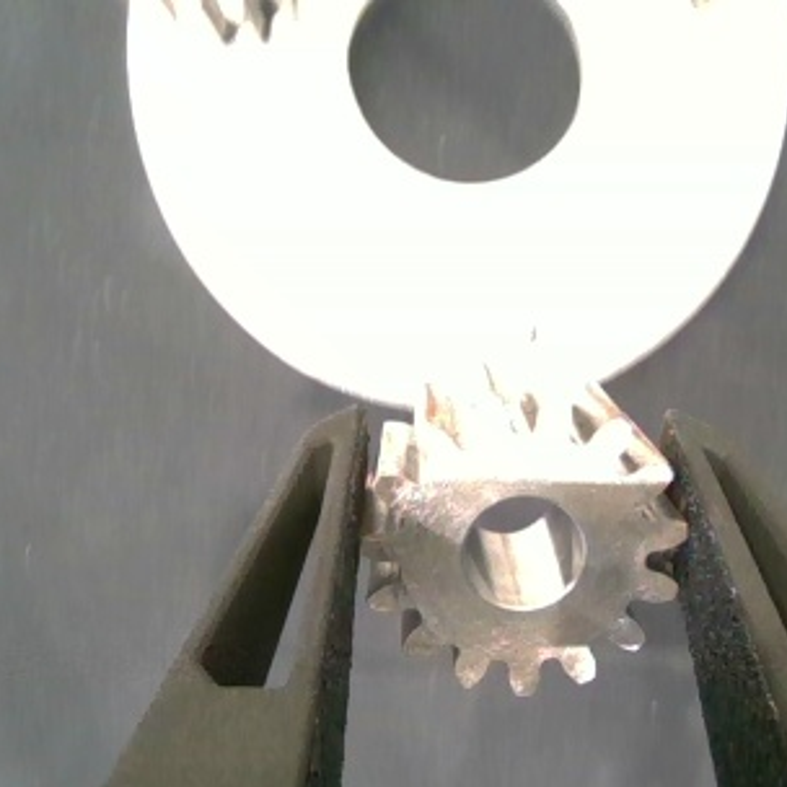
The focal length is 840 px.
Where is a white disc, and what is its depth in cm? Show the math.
Pixel: (397, 273)
Edge pixels: (159, 203), (762, 203)
Size in pixels = 762 - 159 = 603 px
Physical size ≈ 13.3 cm
Depth = focal length * physical size / size in pixels = 840 * 13.3 / 603 = 18.5 cm
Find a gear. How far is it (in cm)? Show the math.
Pixel: (539, 586)
Edge pixels: (368, 513), (648, 554)
Size in pixels = sqrt((648 - 368)^2 + (554 - 513)^2) = 283 px
Physical size ≈ 3.6 cm
Depth = focal length * physical size / size in pixels = 840 * 3.6 / 283 = 10.7 cm
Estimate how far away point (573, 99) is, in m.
0.183
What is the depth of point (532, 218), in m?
0.185
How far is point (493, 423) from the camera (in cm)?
10.6
